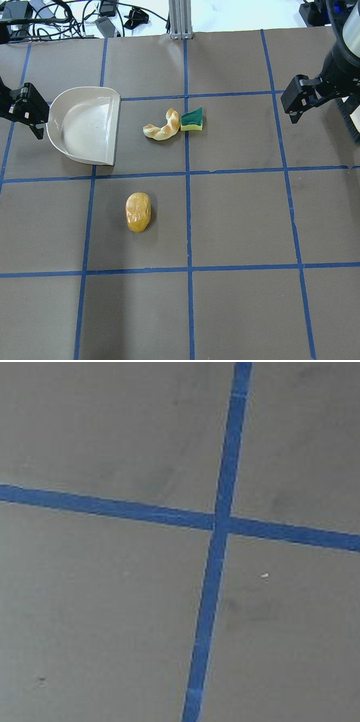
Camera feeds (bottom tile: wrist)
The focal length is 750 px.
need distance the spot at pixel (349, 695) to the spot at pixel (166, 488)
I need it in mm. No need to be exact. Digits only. 168
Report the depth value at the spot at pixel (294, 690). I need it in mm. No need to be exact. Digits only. 460
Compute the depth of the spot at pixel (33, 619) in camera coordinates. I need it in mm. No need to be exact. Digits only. 453
